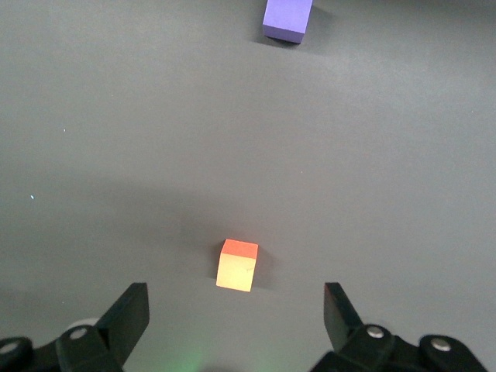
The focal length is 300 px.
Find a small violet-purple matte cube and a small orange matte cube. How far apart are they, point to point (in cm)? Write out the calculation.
Small violet-purple matte cube: at (287, 18), depth ~ 41.4 cm
Small orange matte cube: at (237, 265), depth ~ 49.6 cm
Gap across the image ~ 37.1 cm
Depth gap = 49.6 - 41.4 = 8.2 cm
Straight-line distance = sqrt(gap across the image**2 + depth gap**2) = sqrt(37.1**2 + 8.2**2) = 38.0 cm
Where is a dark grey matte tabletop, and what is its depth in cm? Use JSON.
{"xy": [403, 170], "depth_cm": 50.3}
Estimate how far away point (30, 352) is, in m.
0.103
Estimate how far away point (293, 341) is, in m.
0.588
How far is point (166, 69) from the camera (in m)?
0.496
